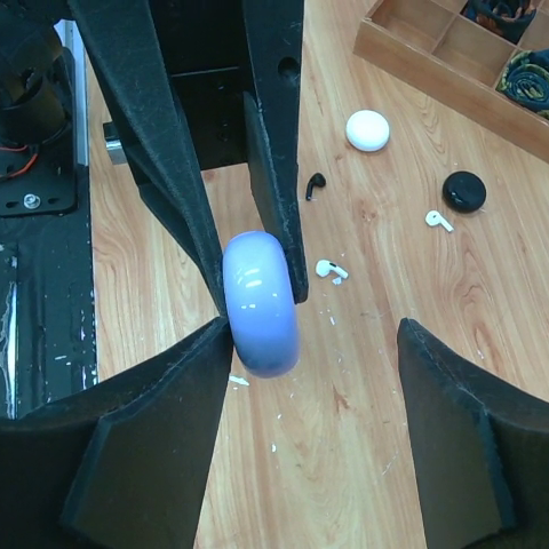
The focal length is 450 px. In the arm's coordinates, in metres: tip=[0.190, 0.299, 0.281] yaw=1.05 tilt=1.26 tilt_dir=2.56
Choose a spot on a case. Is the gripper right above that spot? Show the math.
Case: at (260, 303)
Spot straight below the gripper: (269, 405)
Offset right in the picture ≈ -0.019 m
Offset up in the picture ≈ 0.003 m
Picture right, in the arm's axes = (cos(yaw), sin(yaw)) = (cos(1.05), sin(1.05)) = (0.498, 0.867)
Picture up, in the arm's axes = (-sin(yaw), cos(yaw)) = (-0.867, 0.498)
Move = offset right × picture right + offset up × picture up = -0.019 × (0.498, 0.867) + 0.003 × (-0.867, 0.498) = (-0.012, -0.015) m
New position = tip + move = (0.190, 0.299) + (-0.012, -0.015) = (0.178, 0.284) m
Length of the move = √((-0.012)² + (-0.015)²) = 0.019 m
Lined up (within 0.02 m)? 0.019 < 0.02, so yes
